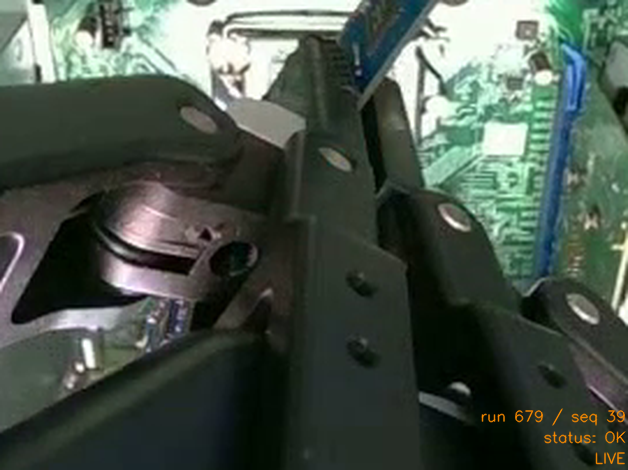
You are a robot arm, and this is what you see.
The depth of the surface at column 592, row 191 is 26 cm.
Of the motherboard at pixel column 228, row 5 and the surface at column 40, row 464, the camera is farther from the motherboard at pixel column 228, row 5.
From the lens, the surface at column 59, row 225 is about 10 cm away.
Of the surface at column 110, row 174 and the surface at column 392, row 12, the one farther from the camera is the surface at column 392, row 12.
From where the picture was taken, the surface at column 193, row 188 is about 11 cm away.
